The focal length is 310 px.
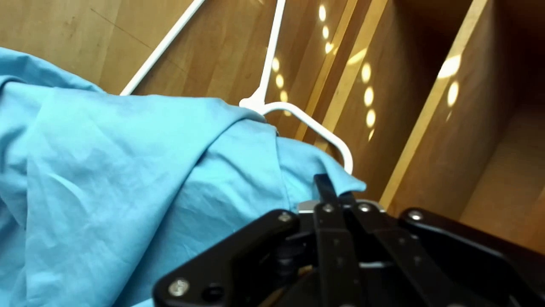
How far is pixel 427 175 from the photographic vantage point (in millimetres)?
257

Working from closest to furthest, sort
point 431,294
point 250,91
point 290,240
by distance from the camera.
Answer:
point 431,294 < point 290,240 < point 250,91

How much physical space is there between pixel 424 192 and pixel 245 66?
0.860ft

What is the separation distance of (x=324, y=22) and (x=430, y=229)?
0.407 m

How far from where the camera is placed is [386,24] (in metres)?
0.289

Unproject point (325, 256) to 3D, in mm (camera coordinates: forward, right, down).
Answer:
(92, 15, 30)

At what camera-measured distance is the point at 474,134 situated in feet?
0.919

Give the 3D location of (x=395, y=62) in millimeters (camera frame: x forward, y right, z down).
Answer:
(318, 123, -95)

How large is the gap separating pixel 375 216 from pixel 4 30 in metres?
0.334

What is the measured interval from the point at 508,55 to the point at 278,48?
0.257 meters

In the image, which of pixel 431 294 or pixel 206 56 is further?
pixel 206 56

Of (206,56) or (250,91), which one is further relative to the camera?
(250,91)

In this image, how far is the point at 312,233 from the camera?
12.1 centimetres

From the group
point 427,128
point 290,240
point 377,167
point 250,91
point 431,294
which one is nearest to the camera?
point 431,294

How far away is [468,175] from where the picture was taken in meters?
0.304

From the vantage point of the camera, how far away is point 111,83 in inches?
12.88

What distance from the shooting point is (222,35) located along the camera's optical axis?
37.5 cm

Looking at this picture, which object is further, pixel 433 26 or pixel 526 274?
pixel 433 26

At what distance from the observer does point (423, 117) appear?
0.233 metres

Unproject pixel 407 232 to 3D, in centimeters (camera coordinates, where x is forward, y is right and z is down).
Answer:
(10.4, 4.4, 2.5)

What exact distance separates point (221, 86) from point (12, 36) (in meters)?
0.203

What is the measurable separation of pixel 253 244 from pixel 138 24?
30.4cm

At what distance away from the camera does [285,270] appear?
0.403 feet
